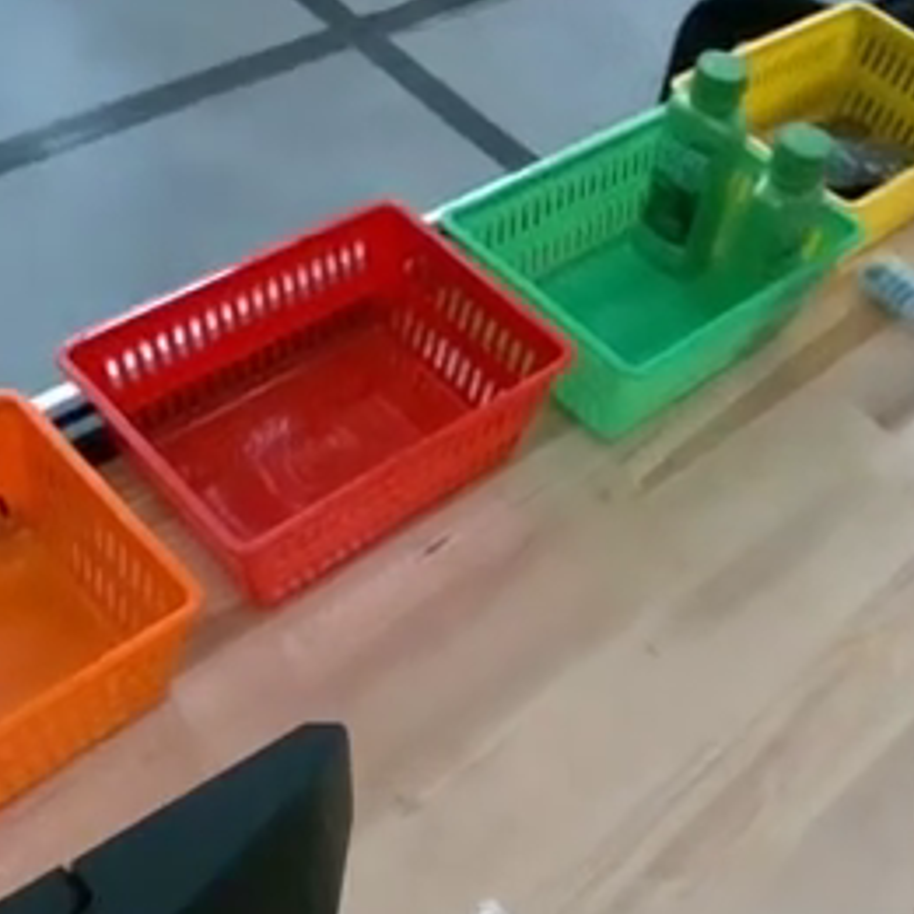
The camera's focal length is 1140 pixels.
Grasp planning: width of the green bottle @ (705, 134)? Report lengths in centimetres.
3.8 centimetres.

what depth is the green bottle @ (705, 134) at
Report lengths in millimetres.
480 millimetres.

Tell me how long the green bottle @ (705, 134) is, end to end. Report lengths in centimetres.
9.6 centimetres.

